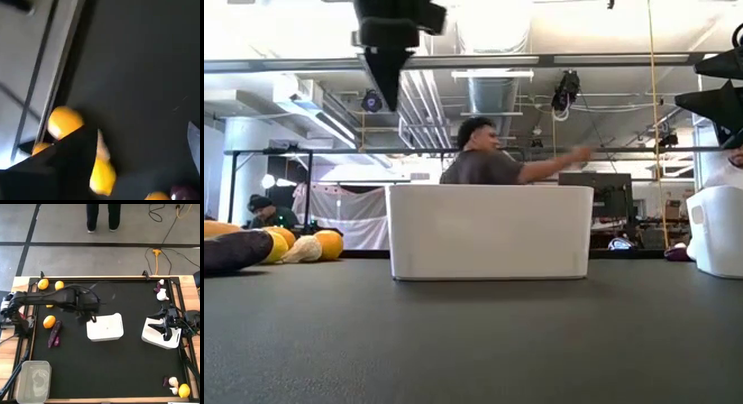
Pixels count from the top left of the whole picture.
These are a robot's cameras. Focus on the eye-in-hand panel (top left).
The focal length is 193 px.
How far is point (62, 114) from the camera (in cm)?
37.2
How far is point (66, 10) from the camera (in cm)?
41.3
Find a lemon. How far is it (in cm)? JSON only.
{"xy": [65, 122], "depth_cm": 36.4}
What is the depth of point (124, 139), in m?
0.35
